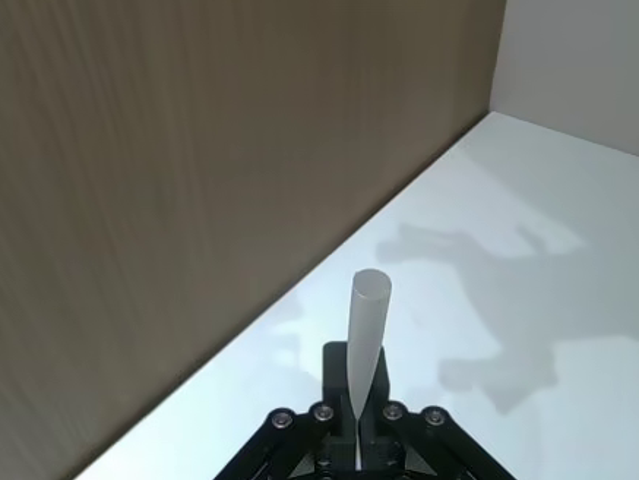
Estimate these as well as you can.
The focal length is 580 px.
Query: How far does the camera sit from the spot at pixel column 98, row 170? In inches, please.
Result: 11.1 in
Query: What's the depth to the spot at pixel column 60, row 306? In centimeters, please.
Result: 29.7 cm
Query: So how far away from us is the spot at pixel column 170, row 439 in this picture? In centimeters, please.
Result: 37.3 cm
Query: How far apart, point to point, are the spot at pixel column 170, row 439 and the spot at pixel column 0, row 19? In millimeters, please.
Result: 264 mm
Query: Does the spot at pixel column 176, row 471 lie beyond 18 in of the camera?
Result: no
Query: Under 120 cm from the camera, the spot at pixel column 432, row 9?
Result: yes
